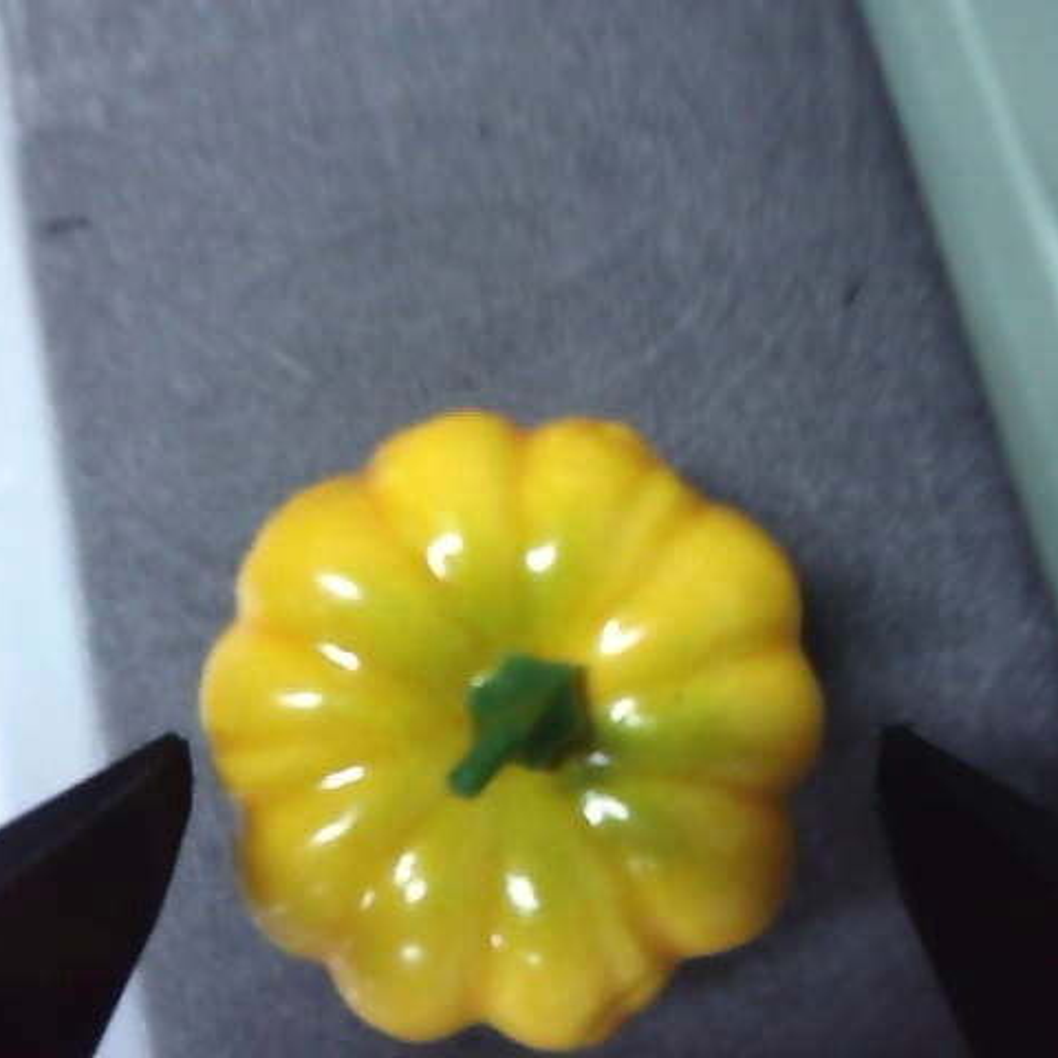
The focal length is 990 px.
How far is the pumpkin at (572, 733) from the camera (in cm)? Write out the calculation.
True size ≈ 7.3 cm
Edge pixels: (202, 711), (816, 748)
Apparent size = √((816 - 202)² + (748 - 711)²) = 615 px
Distance = focal length × true size / apparent size = 990 × 7.3 / 615 = 11.8 cm
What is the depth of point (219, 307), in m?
0.180
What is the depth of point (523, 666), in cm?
11.2
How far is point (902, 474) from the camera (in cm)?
16.9
